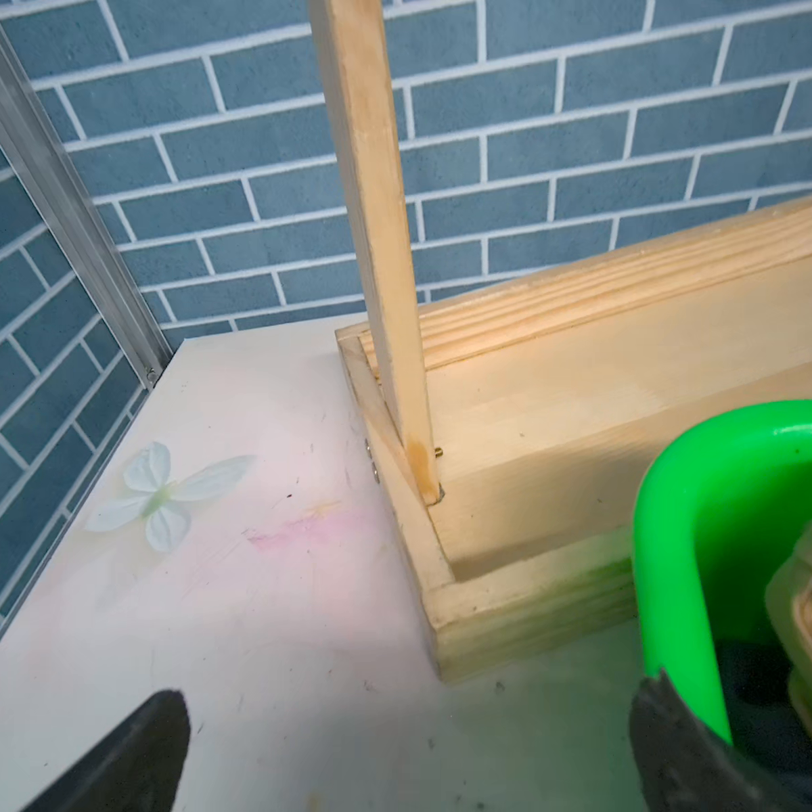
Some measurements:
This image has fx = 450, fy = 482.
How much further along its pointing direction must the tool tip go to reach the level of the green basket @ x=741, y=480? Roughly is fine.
6 cm
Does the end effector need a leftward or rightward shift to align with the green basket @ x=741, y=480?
right
